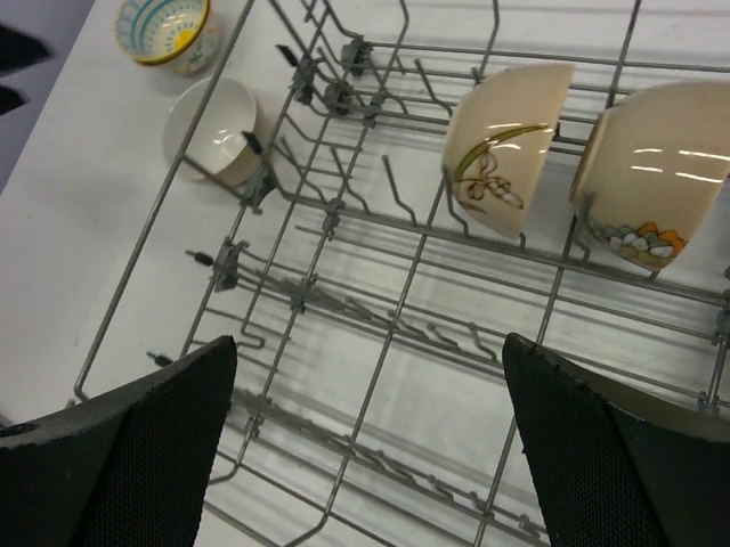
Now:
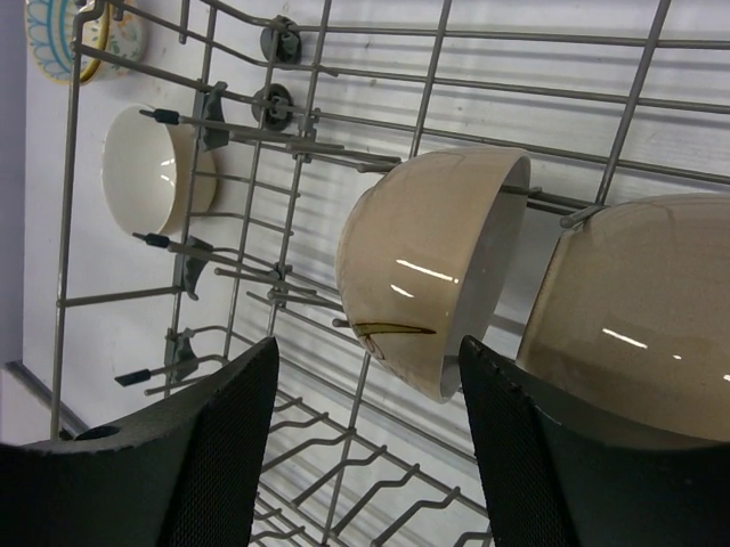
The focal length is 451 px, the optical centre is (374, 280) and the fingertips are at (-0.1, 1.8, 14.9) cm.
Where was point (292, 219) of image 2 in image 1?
[353, 165]
